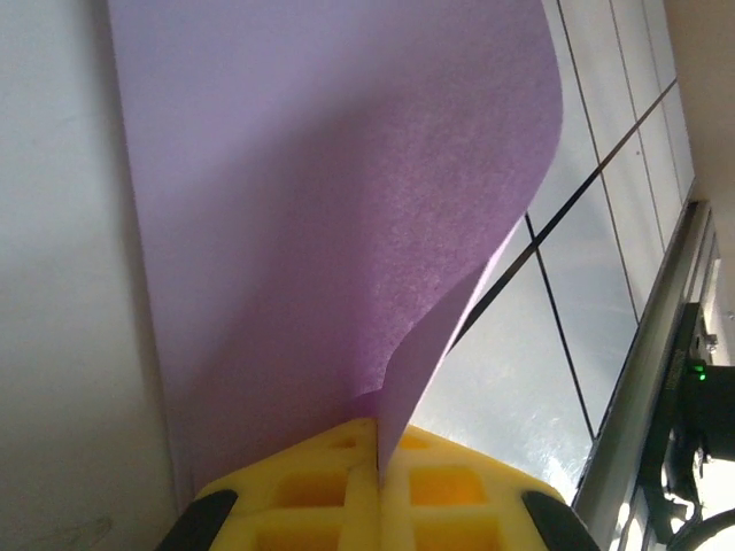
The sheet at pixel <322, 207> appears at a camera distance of 0.093 m.
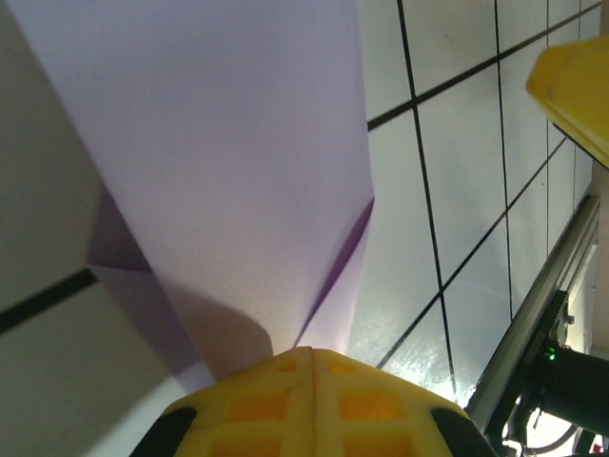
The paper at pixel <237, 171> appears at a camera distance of 0.104 m.
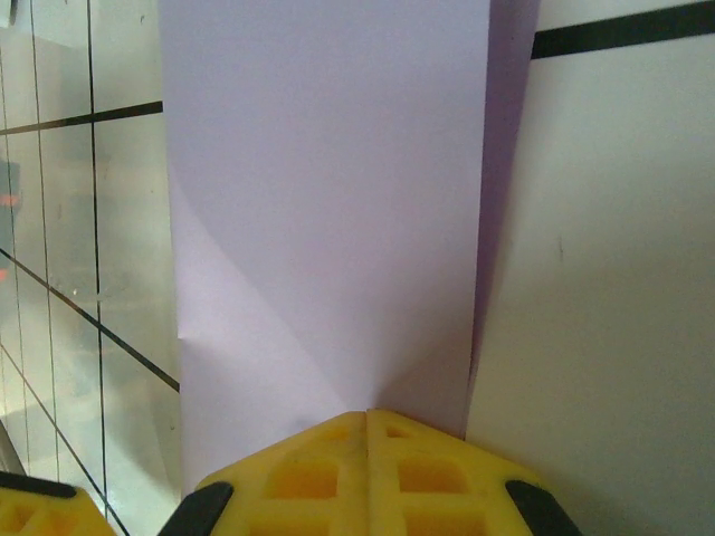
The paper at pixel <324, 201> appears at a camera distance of 0.100 m.
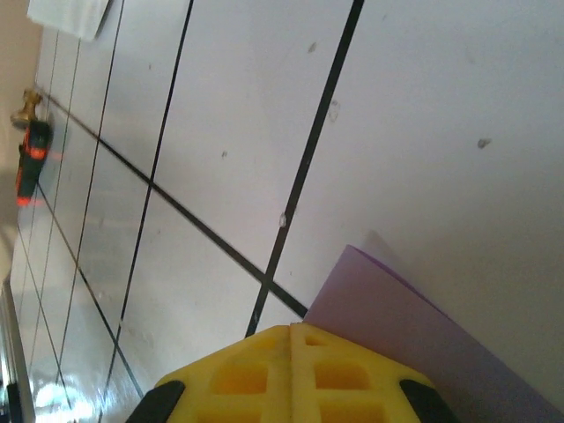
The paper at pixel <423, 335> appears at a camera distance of 0.074 m.
